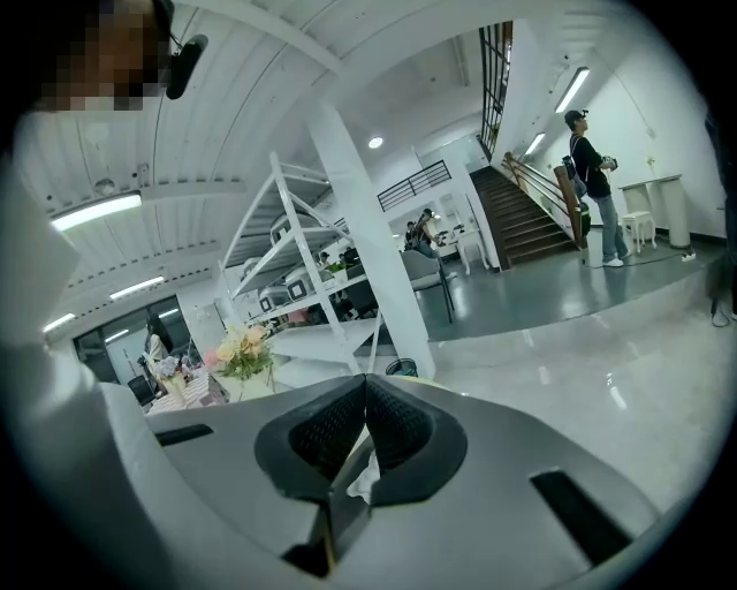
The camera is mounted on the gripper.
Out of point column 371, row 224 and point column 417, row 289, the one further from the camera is point column 417, row 289.
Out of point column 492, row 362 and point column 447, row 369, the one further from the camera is point column 447, row 369.
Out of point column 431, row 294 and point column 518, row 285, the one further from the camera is point column 431, row 294.
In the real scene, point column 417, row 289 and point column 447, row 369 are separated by 0.8 metres, point to point.
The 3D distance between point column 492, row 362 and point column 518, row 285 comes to 1.1 metres.
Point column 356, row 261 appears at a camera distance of 2.5 metres.
